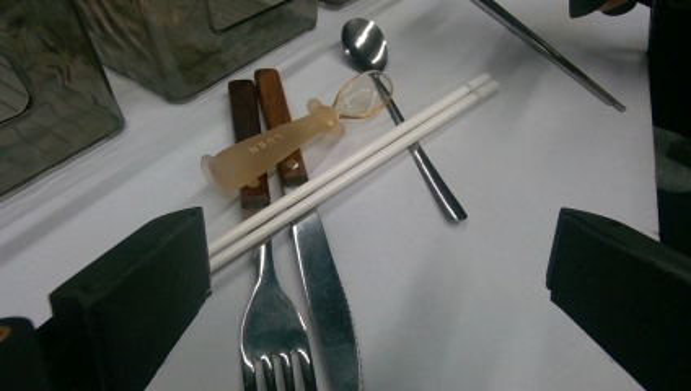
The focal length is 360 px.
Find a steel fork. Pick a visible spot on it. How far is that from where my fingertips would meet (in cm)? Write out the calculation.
Where the fingertips would meet: pixel (375, 219), depth ≈ 11.4 cm
Steel fork: pixel (272, 325), depth ≈ 13.2 cm
Forward = object depth − fingertip depth = 13.2 − 11.4 = 1.8 cm
Right of the fingertips ≈ -3.7 cm
Down from the fingertips ≈ 4.1 cm
Distance = √(forward² + right² + down²) = √(1.8² + (-3.7)² + 4.1²) = 5.8 cm
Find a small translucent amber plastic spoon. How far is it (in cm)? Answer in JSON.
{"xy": [277, 142], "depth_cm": 16.7}
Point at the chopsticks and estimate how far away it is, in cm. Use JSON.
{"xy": [351, 171], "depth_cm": 19.1}
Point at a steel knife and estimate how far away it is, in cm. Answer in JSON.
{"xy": [326, 300], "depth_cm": 14.1}
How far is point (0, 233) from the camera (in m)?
0.146
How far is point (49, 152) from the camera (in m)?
0.165
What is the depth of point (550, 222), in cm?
18.5
